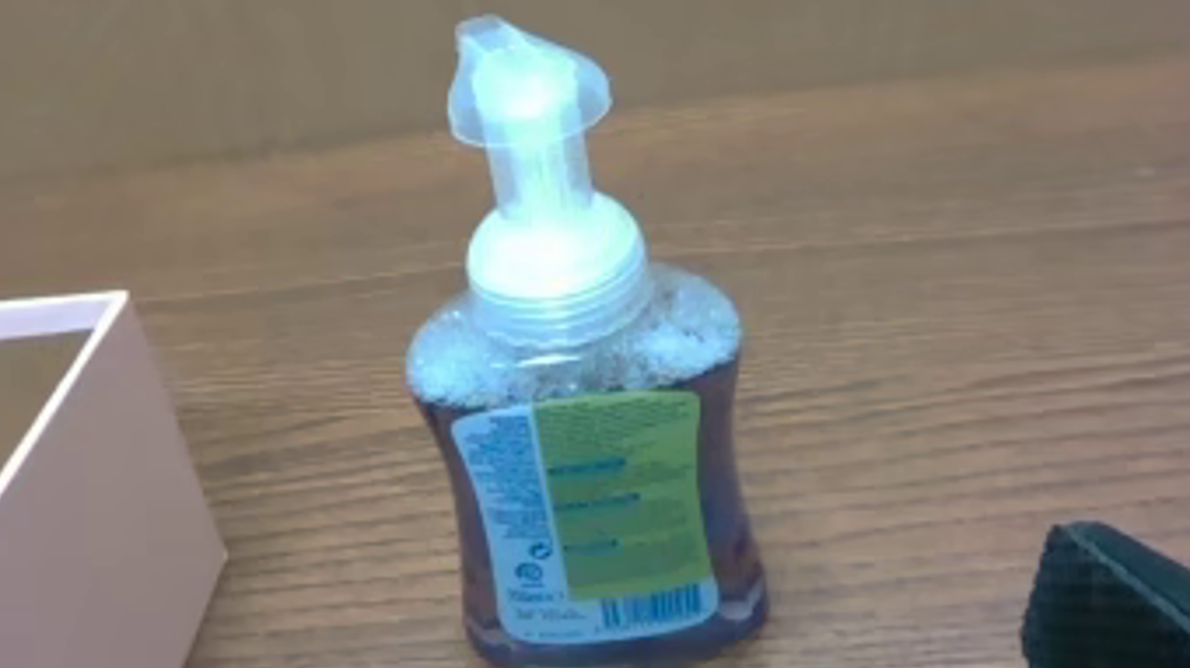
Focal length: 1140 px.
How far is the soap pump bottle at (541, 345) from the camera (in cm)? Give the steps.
Physical size ≈ 8.0 cm
Opposite edges: (409, 358), (740, 327)
Size in pixels = √((740 - 409)² + (358 - 327)²) = 332 px
Distance from the camera = focal length × physical size / size in pixels = 1140 × 8.0 / 332 = 27.5 cm
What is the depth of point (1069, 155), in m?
0.50
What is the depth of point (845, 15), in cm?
58.6
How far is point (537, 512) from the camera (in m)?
0.28
